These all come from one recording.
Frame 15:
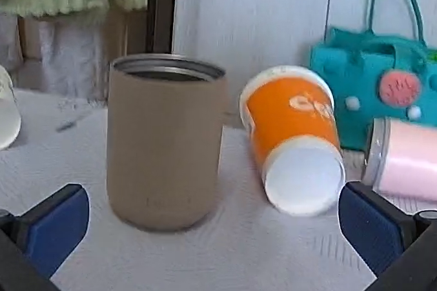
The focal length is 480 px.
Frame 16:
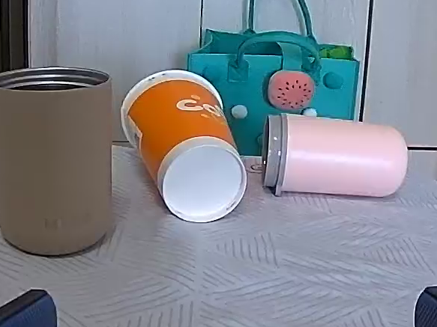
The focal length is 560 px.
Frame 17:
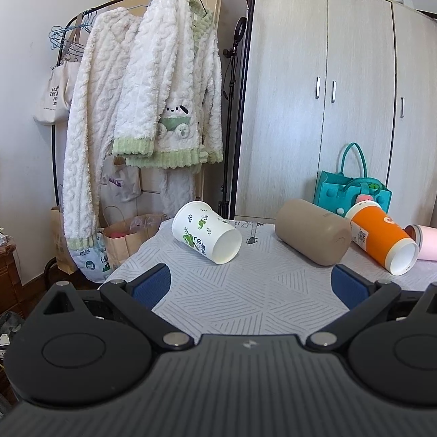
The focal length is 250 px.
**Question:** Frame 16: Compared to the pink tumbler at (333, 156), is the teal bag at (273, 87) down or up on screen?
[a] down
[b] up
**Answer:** [b] up

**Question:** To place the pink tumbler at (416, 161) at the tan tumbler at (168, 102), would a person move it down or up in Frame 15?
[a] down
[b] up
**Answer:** [b] up

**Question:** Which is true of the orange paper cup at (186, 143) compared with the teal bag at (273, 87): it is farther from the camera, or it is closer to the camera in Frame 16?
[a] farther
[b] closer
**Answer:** [b] closer

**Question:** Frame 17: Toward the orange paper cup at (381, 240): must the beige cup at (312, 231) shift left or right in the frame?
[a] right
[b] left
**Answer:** [a] right

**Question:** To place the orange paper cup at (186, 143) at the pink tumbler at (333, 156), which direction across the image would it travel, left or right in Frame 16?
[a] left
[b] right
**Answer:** [b] right

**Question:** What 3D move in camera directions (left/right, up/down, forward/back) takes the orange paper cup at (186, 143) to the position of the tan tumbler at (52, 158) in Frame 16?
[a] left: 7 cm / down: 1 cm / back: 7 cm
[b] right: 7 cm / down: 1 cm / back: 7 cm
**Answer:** [a] left: 7 cm / down: 1 cm / back: 7 cm

